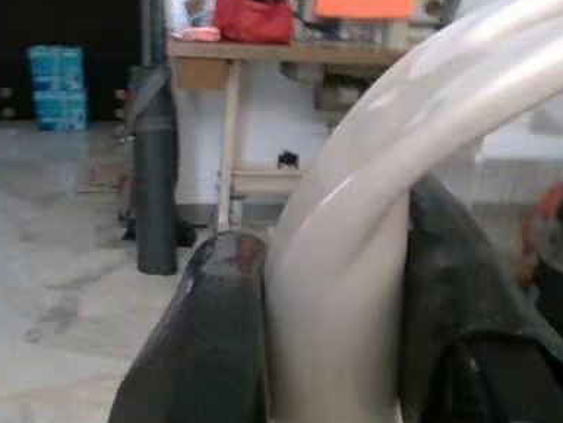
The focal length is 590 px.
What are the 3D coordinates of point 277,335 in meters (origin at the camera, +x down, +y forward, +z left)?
(0.016, 0.078, 0.001)

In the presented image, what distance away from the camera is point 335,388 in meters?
0.08

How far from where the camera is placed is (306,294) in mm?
73

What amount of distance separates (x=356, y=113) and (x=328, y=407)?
0.129ft

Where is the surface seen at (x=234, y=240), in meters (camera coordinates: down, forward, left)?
(0.004, 0.086, 0.007)

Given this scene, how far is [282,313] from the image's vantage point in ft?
0.25

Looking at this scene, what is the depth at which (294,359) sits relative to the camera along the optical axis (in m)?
0.08

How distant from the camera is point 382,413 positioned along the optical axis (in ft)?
0.27

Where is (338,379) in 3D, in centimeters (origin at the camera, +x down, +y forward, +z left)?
(2.2, 7.8, -0.7)

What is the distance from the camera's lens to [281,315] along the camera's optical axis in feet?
0.25

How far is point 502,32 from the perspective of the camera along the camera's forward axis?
0.227 ft

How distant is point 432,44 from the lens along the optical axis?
7.2cm

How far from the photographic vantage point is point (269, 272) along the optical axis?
0.250 ft
